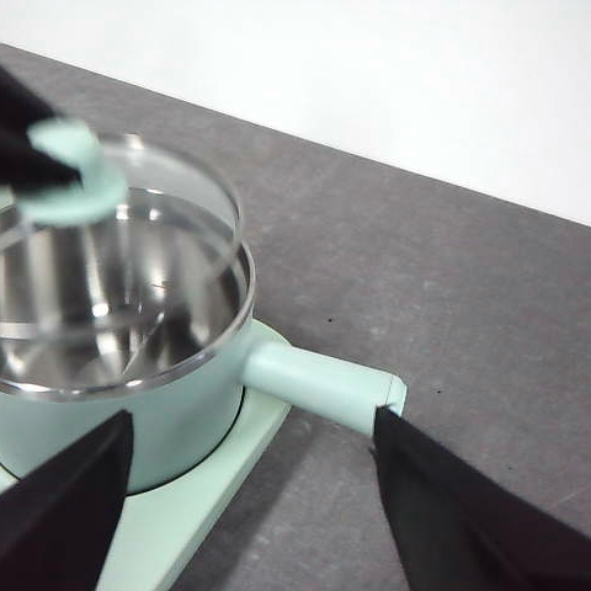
Q: How far are the fingers' ends from the lid at (x=72, y=240), in mm? No need to be exact.
A: 210 millimeters.
